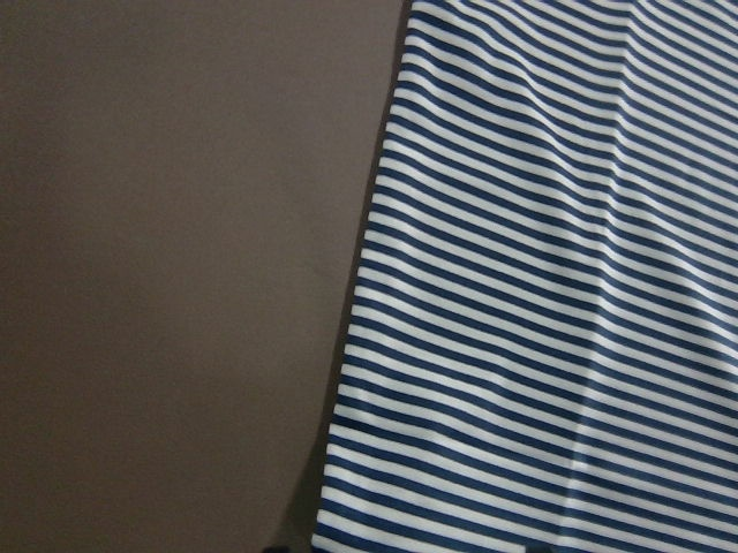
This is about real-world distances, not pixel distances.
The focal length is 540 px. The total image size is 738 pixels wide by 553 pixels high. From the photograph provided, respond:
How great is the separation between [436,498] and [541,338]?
72 mm

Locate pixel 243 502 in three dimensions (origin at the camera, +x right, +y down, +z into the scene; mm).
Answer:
(-41, 73, 174)

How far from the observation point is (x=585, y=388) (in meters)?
0.210

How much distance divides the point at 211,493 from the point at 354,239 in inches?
3.83

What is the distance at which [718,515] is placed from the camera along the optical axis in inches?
8.53

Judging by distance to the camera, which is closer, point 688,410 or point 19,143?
point 19,143

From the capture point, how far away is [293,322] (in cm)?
18.4

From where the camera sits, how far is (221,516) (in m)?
0.172

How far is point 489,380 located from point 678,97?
6.51 inches

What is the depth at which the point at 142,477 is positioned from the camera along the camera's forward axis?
16.9 centimetres

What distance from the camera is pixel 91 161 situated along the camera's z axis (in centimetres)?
17.4

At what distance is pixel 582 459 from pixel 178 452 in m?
0.148

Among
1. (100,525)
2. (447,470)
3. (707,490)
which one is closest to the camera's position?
(100,525)

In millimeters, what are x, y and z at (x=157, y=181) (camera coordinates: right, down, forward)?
(-70, -32, 177)

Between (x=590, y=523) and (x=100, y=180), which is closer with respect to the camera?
(x=100, y=180)

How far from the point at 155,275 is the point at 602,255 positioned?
0.565 ft

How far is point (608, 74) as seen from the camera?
9.56 inches

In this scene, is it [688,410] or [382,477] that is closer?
[382,477]

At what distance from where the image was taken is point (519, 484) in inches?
7.79

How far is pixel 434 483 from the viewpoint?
0.622 ft

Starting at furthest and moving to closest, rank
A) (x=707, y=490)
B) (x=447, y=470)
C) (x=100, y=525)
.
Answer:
(x=707, y=490) → (x=447, y=470) → (x=100, y=525)

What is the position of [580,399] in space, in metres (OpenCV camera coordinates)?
(0.082, 0.047, 0.209)

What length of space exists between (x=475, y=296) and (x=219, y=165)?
104mm
